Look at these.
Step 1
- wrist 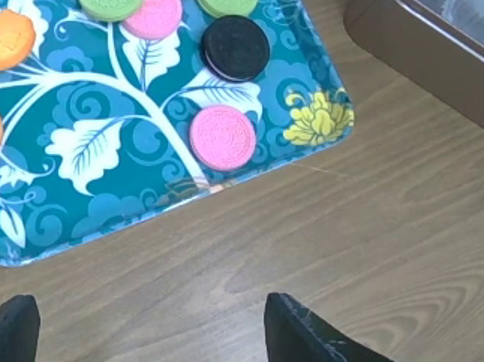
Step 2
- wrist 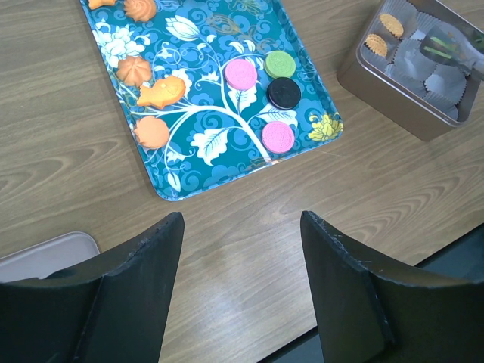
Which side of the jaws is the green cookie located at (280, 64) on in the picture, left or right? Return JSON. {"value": "right"}
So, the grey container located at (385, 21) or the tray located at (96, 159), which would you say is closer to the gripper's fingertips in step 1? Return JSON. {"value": "tray"}
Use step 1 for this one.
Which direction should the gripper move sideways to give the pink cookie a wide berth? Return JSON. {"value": "left"}
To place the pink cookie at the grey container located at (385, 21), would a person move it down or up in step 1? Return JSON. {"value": "up"}
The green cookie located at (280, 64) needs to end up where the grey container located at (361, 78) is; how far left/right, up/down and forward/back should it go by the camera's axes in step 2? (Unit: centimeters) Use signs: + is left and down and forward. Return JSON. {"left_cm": -11.5, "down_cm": 1.9, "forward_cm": 0.1}
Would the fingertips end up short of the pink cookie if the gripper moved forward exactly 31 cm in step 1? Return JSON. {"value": false}
